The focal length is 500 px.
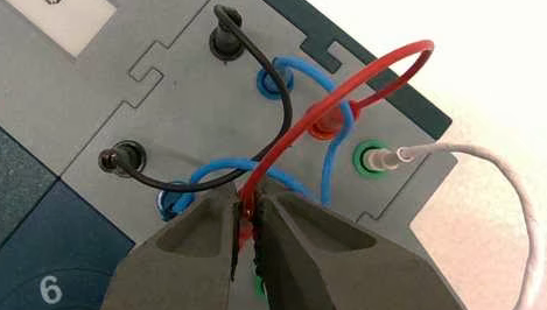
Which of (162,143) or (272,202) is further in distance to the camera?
(162,143)

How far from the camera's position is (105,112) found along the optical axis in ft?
0.578

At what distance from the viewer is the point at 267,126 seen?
182 mm

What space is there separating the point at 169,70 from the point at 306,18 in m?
0.054

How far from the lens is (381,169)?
176mm

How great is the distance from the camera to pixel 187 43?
179 millimetres

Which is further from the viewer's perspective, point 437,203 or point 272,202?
point 437,203

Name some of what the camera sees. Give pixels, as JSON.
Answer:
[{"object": "thin looped wire", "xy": [357, 85]}]

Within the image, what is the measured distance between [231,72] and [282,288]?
9.2 centimetres

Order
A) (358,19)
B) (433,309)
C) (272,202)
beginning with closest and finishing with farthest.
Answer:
1. (433,309)
2. (272,202)
3. (358,19)

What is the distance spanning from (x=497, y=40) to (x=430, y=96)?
0.035 m

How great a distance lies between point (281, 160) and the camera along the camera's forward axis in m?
0.184

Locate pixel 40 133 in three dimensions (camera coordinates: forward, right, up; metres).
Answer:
(0.173, -0.085, 0.008)

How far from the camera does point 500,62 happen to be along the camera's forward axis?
199mm

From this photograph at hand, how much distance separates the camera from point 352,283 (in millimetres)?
82

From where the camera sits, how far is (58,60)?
174 millimetres

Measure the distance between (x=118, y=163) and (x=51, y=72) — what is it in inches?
1.71

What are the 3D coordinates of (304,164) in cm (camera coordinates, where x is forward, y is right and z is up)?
(18.5, 1.1, -0.3)
